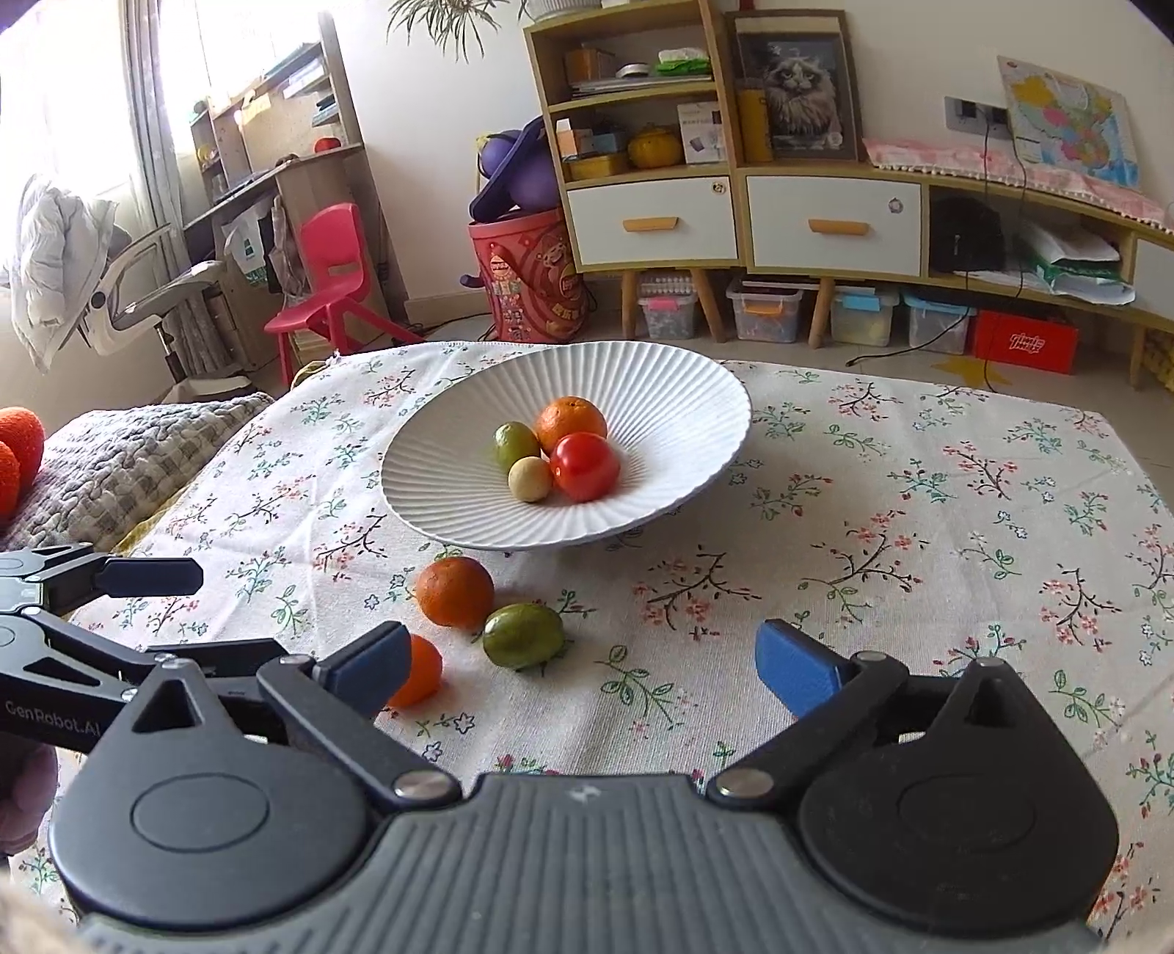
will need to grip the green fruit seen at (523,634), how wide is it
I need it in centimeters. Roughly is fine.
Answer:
3 cm.
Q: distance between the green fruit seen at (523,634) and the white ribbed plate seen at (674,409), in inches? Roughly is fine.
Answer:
7 in.
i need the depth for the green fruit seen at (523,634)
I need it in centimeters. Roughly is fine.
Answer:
22 cm.
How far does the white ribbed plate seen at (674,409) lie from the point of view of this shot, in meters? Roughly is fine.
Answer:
0.33 m.
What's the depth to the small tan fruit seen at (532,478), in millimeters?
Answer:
299 mm.
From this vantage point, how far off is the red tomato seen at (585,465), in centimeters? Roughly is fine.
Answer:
29 cm.
